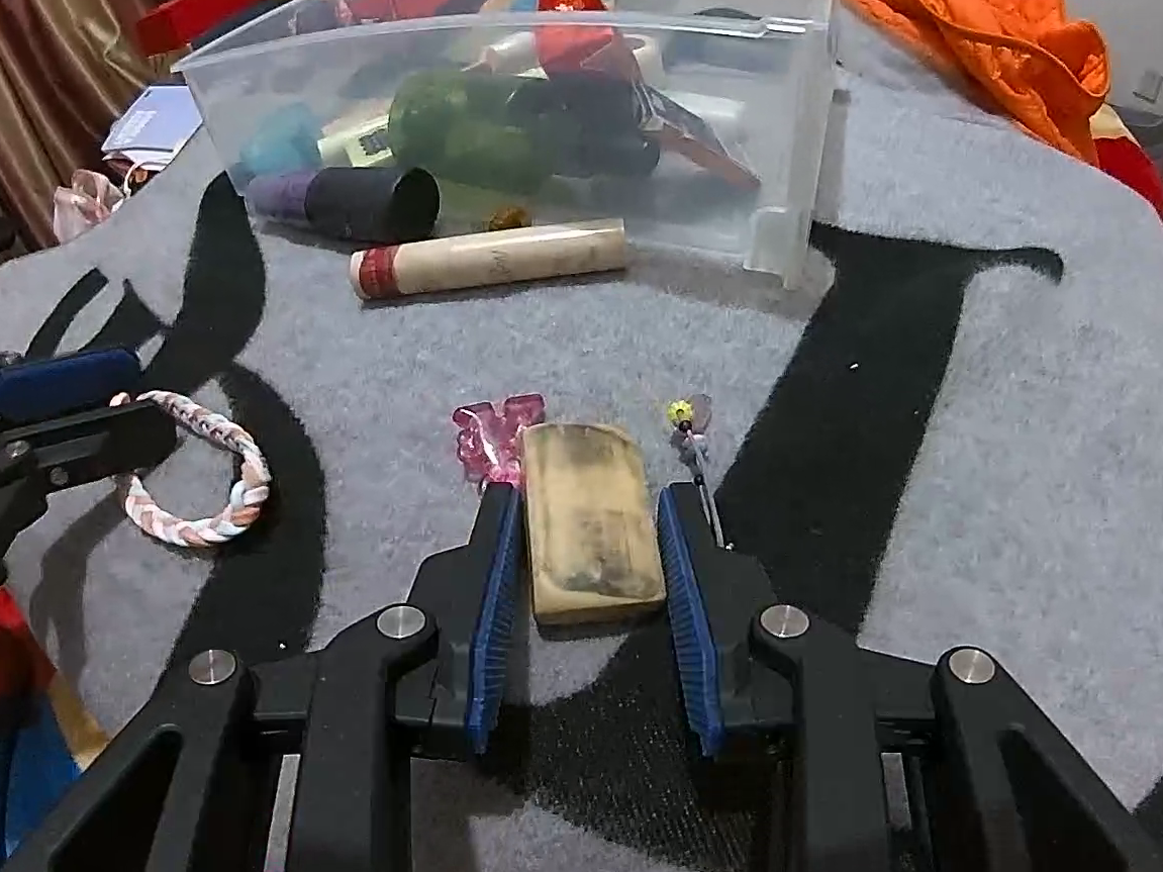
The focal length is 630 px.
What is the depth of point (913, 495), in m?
0.124
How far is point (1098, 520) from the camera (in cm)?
10.7
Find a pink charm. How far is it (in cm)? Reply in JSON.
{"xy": [495, 433], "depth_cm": 14.4}
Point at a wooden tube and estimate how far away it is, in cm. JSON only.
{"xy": [495, 267], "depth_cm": 17.9}
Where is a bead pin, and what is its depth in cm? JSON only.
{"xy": [692, 428], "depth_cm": 14.1}
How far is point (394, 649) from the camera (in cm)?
7.1
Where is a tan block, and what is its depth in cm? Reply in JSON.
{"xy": [591, 524], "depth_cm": 11.2}
